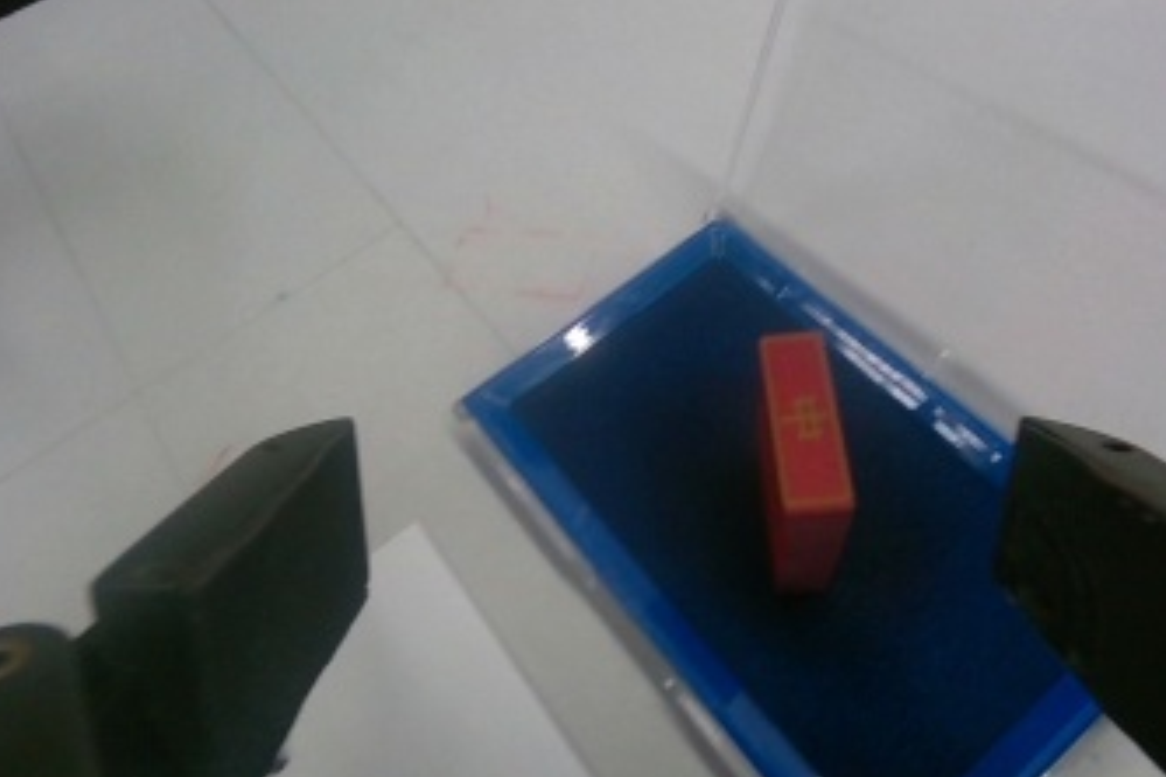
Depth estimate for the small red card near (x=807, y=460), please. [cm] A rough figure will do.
Looks like 12 cm.

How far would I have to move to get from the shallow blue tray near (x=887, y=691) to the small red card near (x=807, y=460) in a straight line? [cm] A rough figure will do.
Estimated: 5 cm.

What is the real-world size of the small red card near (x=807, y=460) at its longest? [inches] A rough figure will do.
I make the small red card near (x=807, y=460) about 2 in.

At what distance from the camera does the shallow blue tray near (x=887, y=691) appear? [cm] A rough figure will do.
Maybe 14 cm.

